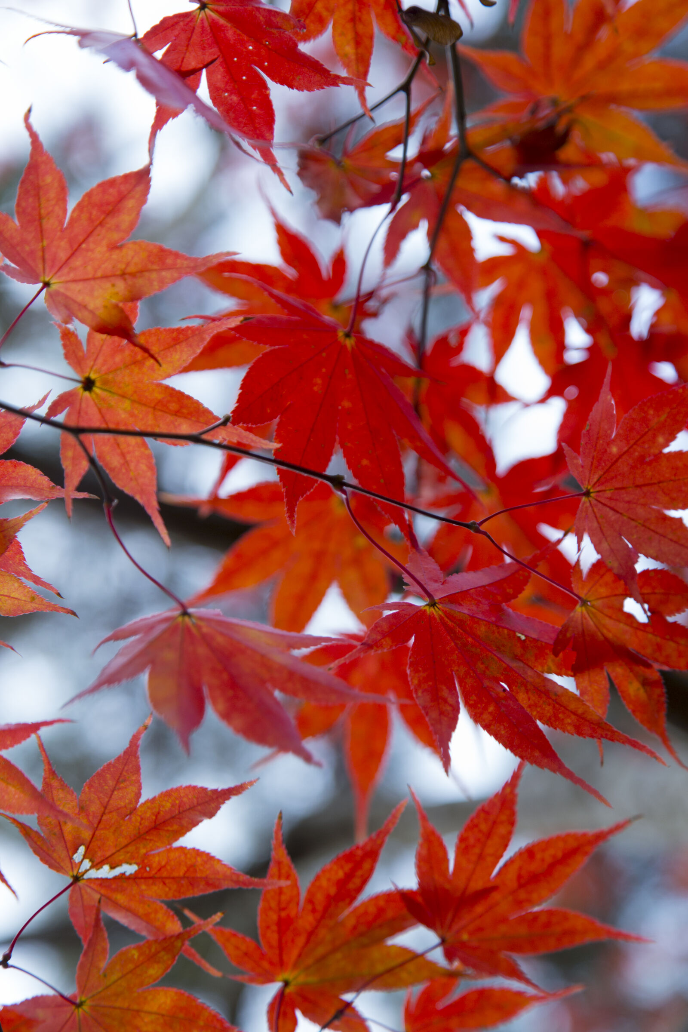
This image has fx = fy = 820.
Checking: how far is the spot at pixel 3,480 from the maple leaf at 486,664? Tell me briefly.
4.5 in or so.
What's the depth to the spot at pixel 13,802? Tell me briefly.
6.3 in, roughly.
What's the 3D distance the spot at pixel 492,155 to the spot at pixel 146,864? Answer in a sentence.
I'd say 8.7 in.
closer to camera: the spot at pixel 492,155 or the maple leaf at 486,664? Answer in a sentence.
The maple leaf at 486,664 is closest.
So how far away from us is the spot at pixel 146,864 in this picture? Answer in a sentence.
Its depth is about 7.2 in.
What is the distance between the camera and the spot at pixel 3,480? Answer in a sentence.
The depth is 7.3 in.
